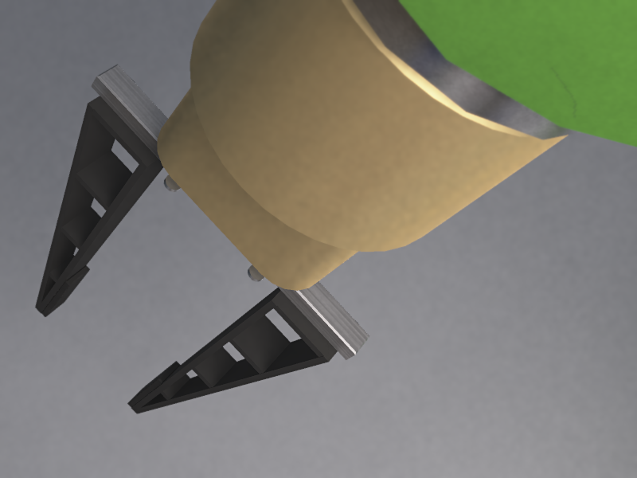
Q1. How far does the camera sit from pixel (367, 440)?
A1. 0.454 meters

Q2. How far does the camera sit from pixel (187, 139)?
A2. 0.217 meters

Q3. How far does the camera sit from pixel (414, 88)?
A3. 0.143 meters

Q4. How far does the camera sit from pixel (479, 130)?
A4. 0.148 meters

